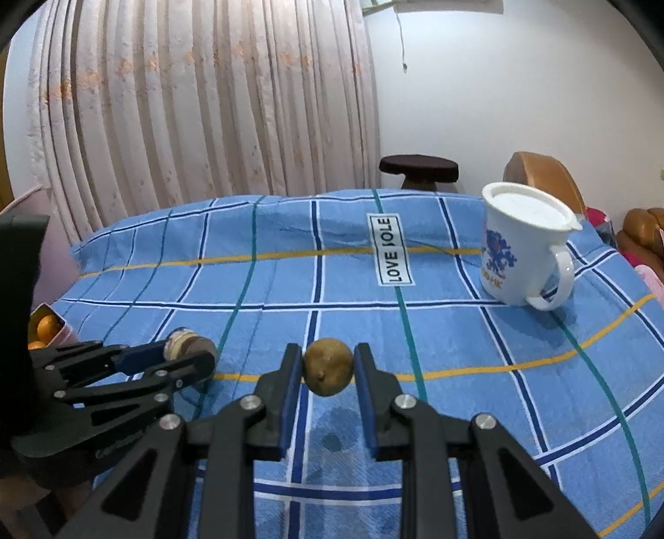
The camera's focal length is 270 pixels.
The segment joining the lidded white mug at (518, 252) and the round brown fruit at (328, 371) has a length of 183mm.
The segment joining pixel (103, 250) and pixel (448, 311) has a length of 545mm.
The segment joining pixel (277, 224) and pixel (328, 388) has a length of 231mm.
